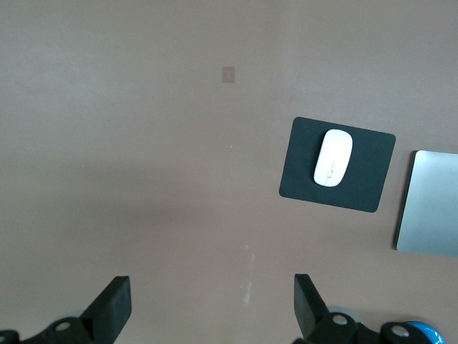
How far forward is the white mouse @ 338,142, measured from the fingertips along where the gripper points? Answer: 0.378 meters
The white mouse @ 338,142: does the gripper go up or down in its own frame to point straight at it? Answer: Up
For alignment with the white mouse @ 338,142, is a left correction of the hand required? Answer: No
